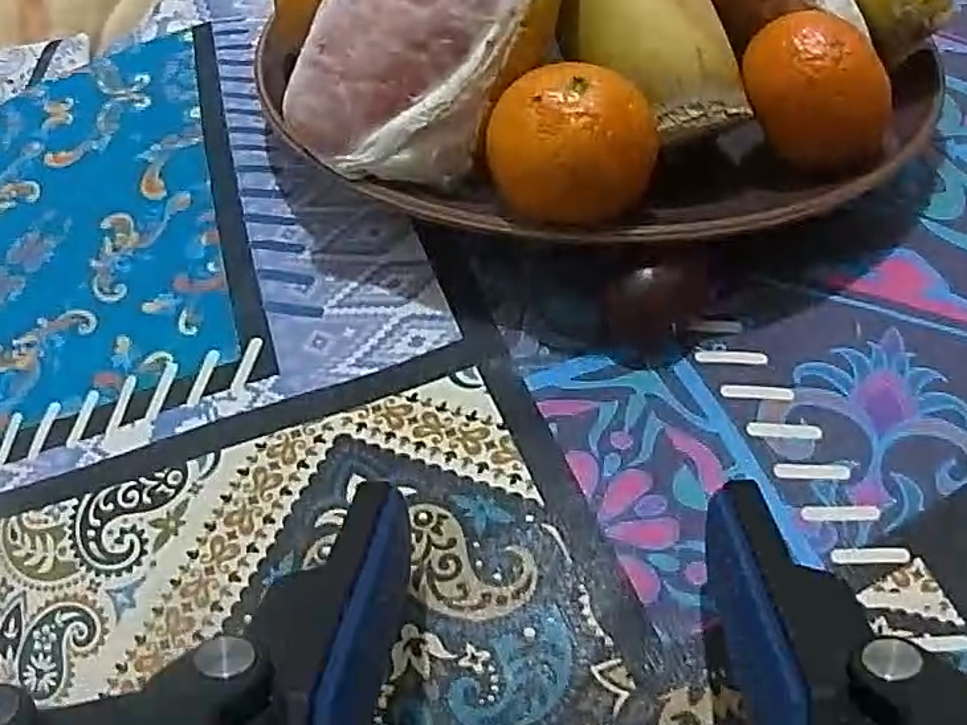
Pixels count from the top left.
**Question:** If this photo were flipped horizontally, which side would the brown plate near [725, 186] be on, right or left?
**Answer:** left

**Question:** Which side, left or right, should the arm veer to deliberately nudge the brown plate near [725, 186]?
**Answer:** right

